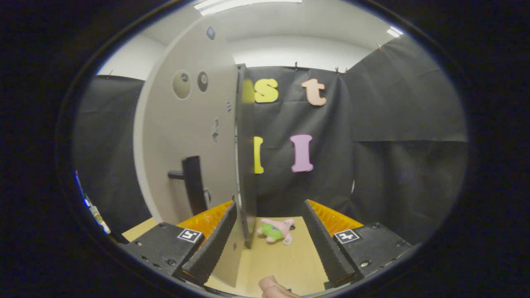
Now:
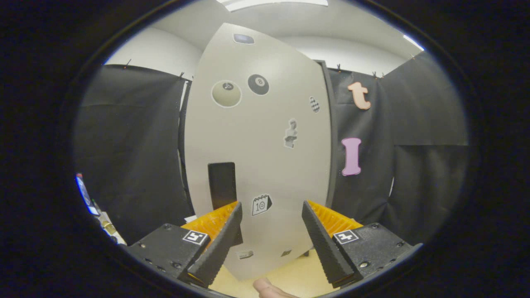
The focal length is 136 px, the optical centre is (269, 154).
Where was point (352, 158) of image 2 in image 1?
[302, 154]
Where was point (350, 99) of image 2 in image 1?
[303, 96]
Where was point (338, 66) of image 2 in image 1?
[296, 64]
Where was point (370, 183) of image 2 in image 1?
[327, 180]
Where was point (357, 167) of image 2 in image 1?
[309, 164]
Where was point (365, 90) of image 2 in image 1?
[321, 86]
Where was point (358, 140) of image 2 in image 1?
[309, 137]
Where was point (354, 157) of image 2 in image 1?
[305, 154]
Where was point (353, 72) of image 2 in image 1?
[312, 69]
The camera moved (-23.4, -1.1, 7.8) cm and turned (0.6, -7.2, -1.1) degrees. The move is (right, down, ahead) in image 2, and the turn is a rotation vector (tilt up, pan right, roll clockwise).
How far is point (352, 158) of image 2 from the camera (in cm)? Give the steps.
In image 1: (302, 154)
Lens distortion: too large to triangulate
Depth ≈ 84.9 cm
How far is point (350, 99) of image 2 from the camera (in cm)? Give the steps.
In image 1: (303, 96)
Lens distortion: too large to triangulate
Depth ≈ 82.1 cm
